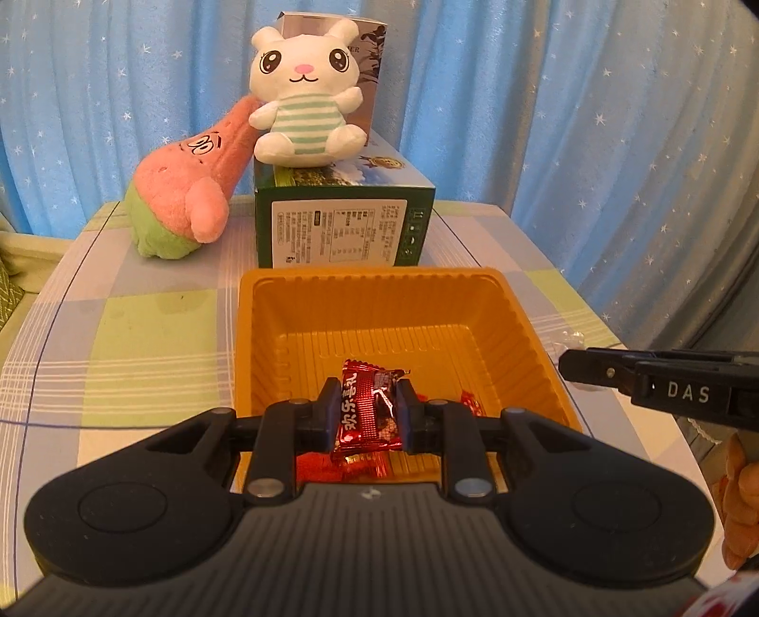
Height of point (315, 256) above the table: 38 mm.
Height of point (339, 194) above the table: 115 mm.
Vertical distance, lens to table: 281 mm.
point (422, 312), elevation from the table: 26 mm.
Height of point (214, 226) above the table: 70 mm.
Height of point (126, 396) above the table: 0 mm.
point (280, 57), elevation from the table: 250 mm.
